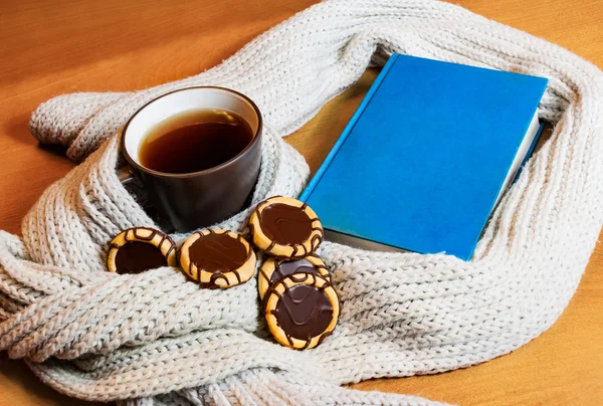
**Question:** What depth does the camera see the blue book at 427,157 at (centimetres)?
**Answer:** 65.7 cm

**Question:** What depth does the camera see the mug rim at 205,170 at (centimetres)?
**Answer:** 55.8 cm

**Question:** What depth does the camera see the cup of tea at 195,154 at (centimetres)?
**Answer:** 60.3 cm

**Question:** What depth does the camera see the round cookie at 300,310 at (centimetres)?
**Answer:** 56.9 cm

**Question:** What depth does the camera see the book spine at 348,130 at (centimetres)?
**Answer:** 69.2 cm

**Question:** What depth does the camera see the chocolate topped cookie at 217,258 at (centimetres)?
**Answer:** 56.3 cm

